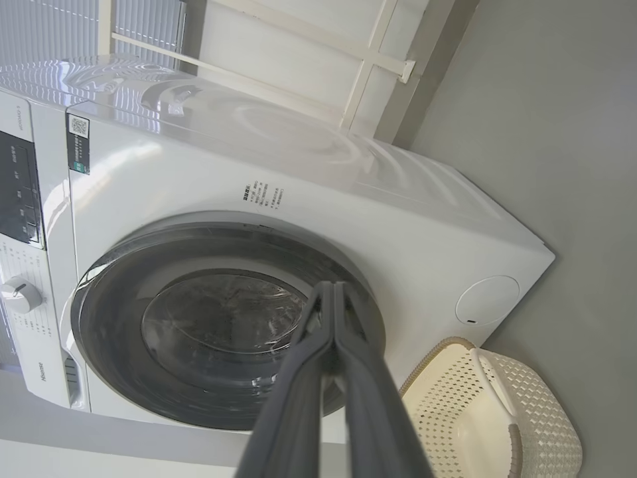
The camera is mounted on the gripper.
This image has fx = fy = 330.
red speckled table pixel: Red speckled table not visible.
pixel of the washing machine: (324,180)
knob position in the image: (20,295)
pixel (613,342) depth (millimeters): 384
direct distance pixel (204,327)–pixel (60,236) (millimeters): 241
